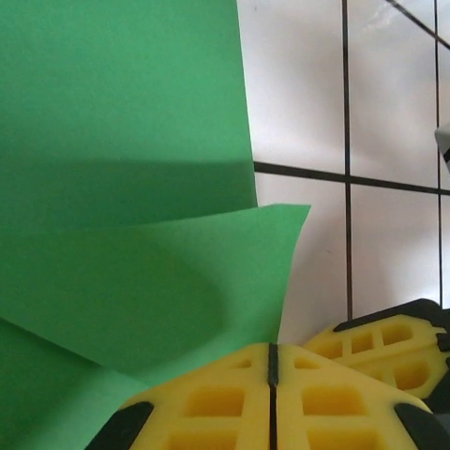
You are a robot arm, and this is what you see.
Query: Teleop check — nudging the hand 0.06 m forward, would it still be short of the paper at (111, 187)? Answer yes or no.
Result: no
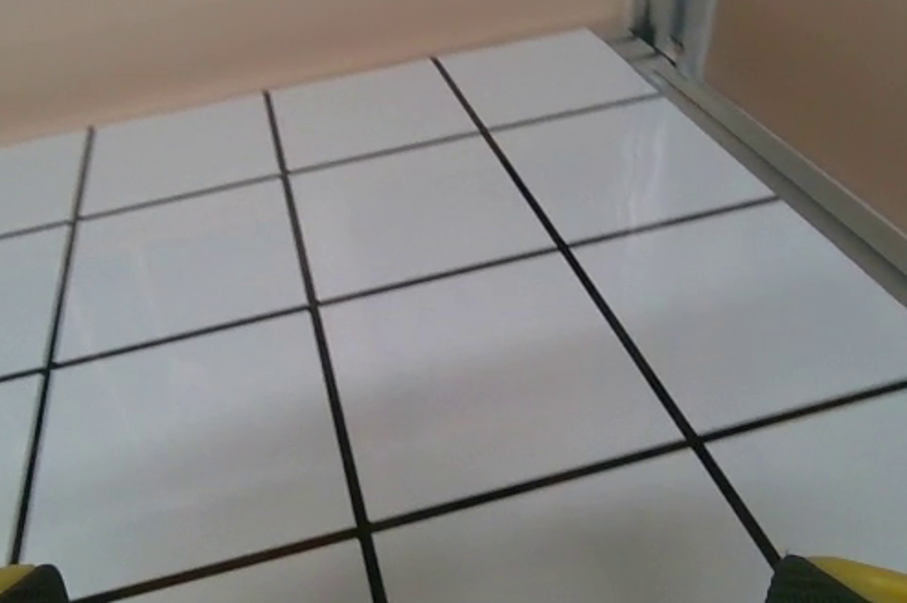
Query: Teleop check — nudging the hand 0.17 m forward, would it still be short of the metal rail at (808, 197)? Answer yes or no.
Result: yes
